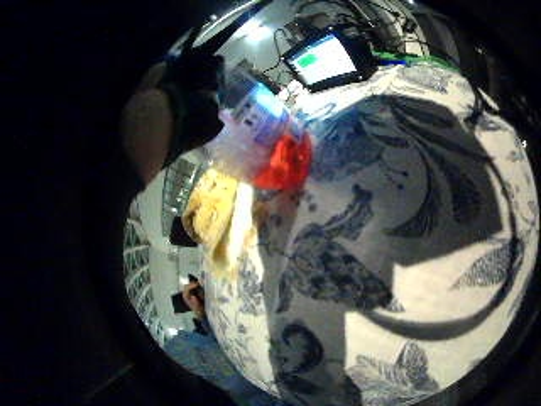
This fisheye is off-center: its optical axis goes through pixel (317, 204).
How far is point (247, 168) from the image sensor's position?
0.099 m

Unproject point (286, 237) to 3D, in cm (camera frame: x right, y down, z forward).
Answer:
(-2.6, 2.8, 11.4)

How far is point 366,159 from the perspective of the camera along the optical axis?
3.74 inches

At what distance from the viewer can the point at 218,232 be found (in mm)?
194

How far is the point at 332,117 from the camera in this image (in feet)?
0.445

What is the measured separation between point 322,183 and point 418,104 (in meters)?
0.118

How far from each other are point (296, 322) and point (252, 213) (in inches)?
4.98

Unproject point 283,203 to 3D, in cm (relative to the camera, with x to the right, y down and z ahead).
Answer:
(-3.3, -0.1, 13.0)

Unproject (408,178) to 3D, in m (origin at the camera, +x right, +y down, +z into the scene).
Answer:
(0.056, -0.016, 0.073)

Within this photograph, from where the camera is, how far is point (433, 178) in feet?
0.205

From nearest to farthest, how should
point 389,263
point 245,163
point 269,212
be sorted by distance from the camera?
point 389,263, point 245,163, point 269,212

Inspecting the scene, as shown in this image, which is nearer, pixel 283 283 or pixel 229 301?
pixel 283 283

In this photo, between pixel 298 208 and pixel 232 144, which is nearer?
pixel 232 144

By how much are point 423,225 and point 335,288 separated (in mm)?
64

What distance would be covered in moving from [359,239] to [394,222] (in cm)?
2.3

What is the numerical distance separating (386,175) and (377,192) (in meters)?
0.013

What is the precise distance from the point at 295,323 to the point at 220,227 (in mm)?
192

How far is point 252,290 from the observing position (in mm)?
121

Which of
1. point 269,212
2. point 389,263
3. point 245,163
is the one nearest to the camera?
point 389,263

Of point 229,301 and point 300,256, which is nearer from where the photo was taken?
point 300,256

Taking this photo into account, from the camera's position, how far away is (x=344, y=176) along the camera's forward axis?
10.2 centimetres

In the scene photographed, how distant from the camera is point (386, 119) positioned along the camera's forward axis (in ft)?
0.312

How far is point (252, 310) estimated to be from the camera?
0.114m
